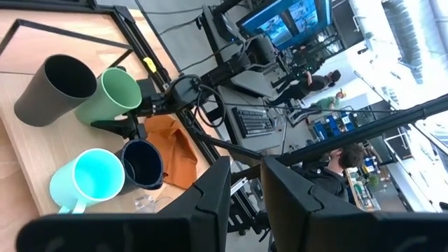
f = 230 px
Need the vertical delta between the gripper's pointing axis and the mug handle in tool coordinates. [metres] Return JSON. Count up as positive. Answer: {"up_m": -0.167}
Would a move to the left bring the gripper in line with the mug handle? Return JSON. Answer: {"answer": true}
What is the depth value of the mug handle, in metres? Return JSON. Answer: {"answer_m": 0.330}
